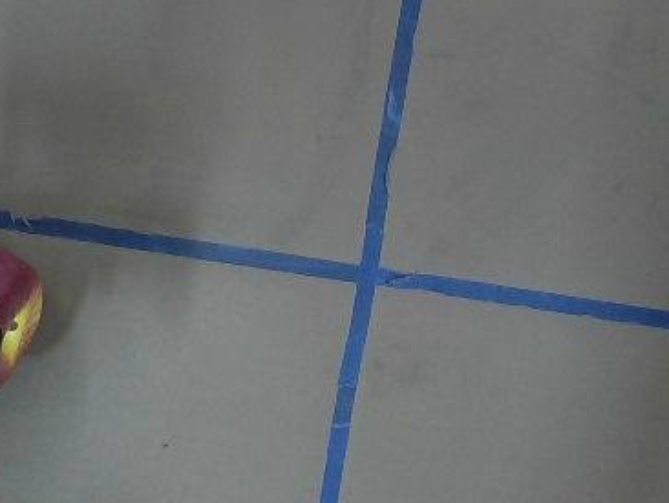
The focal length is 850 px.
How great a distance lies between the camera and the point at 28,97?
0.44 meters

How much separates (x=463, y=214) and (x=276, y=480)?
0.582 ft

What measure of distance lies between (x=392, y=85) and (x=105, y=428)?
0.24 metres

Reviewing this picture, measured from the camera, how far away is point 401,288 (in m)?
0.46

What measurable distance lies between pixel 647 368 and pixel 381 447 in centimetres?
15.3

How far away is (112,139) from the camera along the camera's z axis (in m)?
0.44

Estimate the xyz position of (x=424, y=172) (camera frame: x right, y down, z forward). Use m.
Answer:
(0.048, -0.041, 0.454)

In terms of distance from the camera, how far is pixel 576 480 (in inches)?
18.82

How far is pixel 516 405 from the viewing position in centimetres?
47.1

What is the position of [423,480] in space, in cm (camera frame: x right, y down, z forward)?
(4.9, 12.7, 47.2)

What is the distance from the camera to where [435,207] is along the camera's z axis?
456 mm

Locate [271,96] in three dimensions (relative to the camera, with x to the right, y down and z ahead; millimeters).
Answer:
(-33, -81, 444)

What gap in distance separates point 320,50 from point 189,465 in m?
0.23

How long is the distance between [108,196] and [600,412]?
0.960 feet

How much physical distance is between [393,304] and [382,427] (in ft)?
0.23

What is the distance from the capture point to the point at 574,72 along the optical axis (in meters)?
0.45

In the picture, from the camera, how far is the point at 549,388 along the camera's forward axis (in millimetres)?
471

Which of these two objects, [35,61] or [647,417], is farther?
[647,417]

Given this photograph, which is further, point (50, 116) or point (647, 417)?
point (647, 417)

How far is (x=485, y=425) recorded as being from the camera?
0.47m
